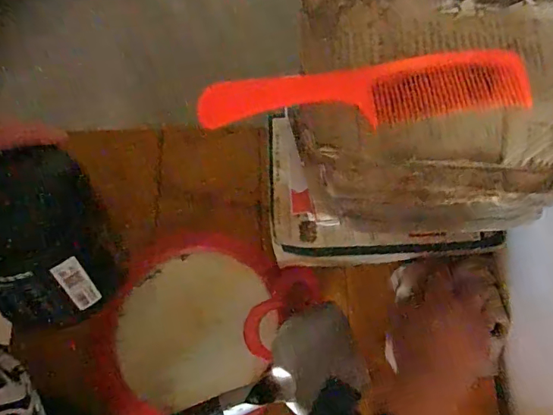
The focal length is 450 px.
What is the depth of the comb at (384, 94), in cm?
30.6
